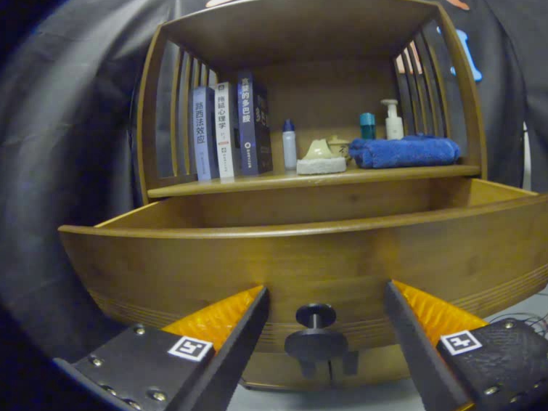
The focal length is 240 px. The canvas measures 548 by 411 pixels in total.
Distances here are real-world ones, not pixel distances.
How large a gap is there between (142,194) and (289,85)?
0.52 m

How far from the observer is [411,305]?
4.06 inches

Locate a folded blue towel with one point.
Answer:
(404,151)

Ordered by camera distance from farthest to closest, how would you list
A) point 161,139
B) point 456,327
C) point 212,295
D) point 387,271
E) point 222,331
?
point 161,139, point 212,295, point 387,271, point 222,331, point 456,327

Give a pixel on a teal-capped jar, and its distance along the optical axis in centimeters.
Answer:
[366,124], 50.9 centimeters

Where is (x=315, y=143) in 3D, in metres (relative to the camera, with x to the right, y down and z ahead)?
(0.061, -0.110, 0.351)

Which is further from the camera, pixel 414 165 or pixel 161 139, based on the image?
pixel 161 139

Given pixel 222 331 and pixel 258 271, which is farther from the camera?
pixel 258 271

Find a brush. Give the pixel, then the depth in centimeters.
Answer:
(321,157), 33.2 centimeters

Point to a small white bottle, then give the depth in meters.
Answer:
[288, 144], 0.548 meters

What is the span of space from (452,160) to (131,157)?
88.6cm

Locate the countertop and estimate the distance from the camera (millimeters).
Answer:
(262, 181), 317 millimeters

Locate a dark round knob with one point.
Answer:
[315, 337]

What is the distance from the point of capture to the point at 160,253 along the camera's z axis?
0.542 feet

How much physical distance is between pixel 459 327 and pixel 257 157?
0.49m

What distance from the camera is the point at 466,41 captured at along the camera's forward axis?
47.5 cm

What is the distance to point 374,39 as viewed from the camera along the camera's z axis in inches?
16.21

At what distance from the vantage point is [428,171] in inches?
10.80

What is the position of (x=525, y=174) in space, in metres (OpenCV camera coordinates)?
(1.159, -0.160, 0.627)

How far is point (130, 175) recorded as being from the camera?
27.13 inches

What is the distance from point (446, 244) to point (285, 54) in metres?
0.66

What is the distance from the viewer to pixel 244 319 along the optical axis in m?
0.11

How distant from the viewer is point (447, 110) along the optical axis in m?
0.33
